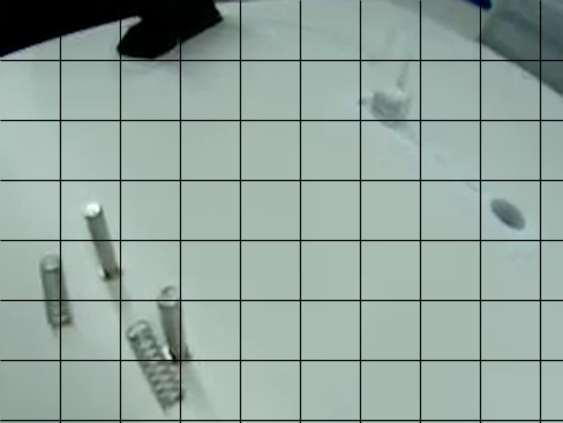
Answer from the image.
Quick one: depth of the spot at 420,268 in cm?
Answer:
29.7 cm
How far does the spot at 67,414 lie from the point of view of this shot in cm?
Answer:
18.5 cm
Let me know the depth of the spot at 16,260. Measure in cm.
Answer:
26.0 cm
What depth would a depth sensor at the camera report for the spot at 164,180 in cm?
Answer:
33.9 cm
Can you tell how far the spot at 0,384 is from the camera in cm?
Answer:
18.9 cm
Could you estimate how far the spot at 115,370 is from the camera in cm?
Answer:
21.0 cm
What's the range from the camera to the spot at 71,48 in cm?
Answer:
58.4 cm
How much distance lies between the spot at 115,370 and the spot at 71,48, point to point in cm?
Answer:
57.9 cm
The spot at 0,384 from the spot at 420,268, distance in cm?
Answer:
29.8 cm
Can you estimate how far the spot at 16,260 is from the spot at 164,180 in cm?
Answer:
13.8 cm
